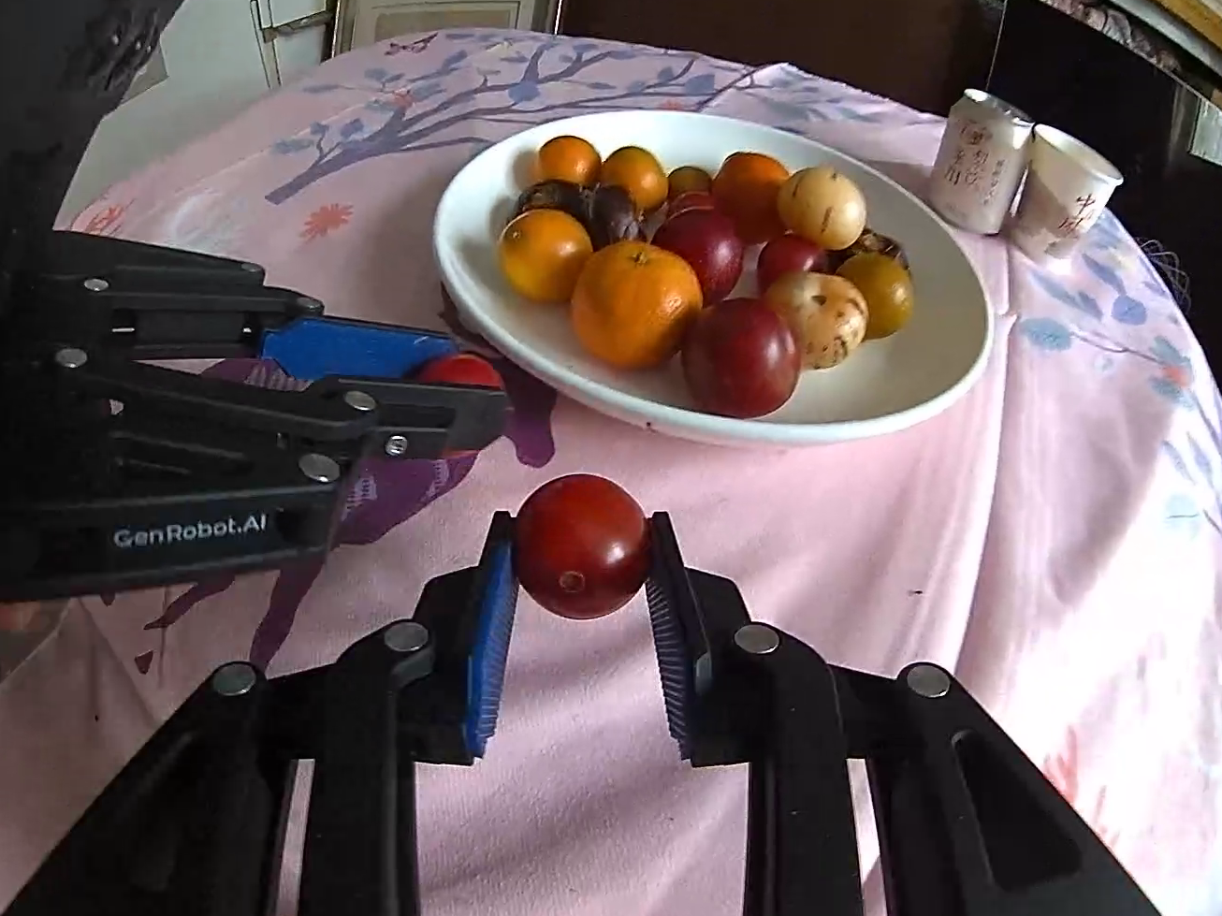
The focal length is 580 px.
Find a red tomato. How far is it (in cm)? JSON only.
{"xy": [581, 550], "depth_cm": 10.6}
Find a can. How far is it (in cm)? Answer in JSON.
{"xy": [981, 153], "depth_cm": 28.2}
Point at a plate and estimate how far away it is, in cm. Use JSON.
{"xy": [904, 377], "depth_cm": 20.2}
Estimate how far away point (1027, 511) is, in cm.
17.2
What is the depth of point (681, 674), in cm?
7.6
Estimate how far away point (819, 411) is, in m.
0.20
